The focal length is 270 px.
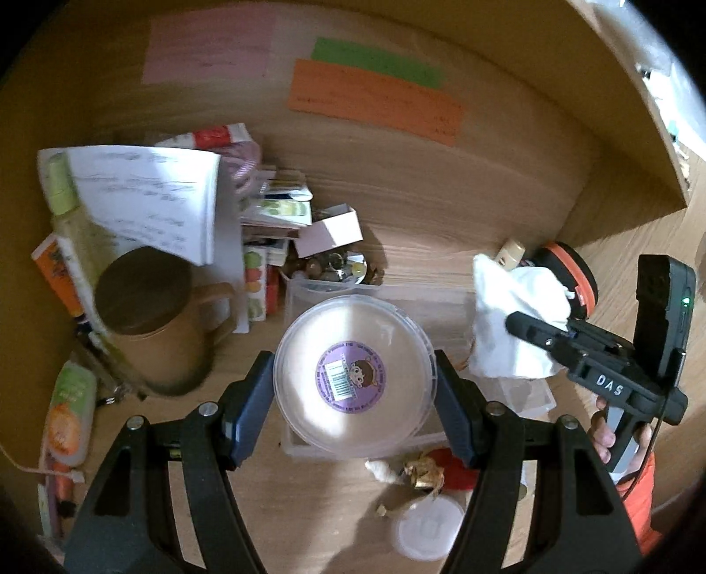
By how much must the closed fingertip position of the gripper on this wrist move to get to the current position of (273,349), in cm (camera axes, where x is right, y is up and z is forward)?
(-8.6, -3.4, 14.9)

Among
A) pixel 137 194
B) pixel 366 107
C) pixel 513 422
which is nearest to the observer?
pixel 513 422

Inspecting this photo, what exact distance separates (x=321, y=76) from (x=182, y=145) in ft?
0.51

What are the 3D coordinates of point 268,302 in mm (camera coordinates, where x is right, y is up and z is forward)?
(-91, -18, 283)

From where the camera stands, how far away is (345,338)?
4.04 inches

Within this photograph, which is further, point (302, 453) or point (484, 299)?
point (484, 299)

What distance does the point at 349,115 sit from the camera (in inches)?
10.16

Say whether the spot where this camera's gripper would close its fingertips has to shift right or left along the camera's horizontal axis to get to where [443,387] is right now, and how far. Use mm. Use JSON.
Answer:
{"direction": "right", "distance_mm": 33}

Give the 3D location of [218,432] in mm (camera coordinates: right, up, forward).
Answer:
(-41, -44, 66)

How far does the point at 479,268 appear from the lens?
0.629ft

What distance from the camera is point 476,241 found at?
16.49 inches

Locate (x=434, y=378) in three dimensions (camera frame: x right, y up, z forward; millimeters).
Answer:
(30, -34, 93)

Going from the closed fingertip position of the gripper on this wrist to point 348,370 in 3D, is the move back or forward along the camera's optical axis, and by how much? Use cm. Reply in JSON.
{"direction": "back", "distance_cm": 3.0}

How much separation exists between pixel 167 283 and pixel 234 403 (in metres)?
0.14

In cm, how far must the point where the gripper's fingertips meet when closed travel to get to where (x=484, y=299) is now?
11.9

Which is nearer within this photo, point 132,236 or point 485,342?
point 132,236

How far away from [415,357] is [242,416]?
0.06m

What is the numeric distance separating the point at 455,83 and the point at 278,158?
9.06 inches

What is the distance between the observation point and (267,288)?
26.8 cm

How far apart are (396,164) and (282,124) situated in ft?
0.48

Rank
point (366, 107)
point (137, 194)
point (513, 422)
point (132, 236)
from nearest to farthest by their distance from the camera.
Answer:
point (513, 422)
point (137, 194)
point (132, 236)
point (366, 107)

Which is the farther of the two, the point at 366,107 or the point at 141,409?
the point at 366,107

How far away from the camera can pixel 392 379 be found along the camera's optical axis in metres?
0.10

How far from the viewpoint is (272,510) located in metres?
0.16

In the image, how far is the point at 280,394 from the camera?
0.10 m

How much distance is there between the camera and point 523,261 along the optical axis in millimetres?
431
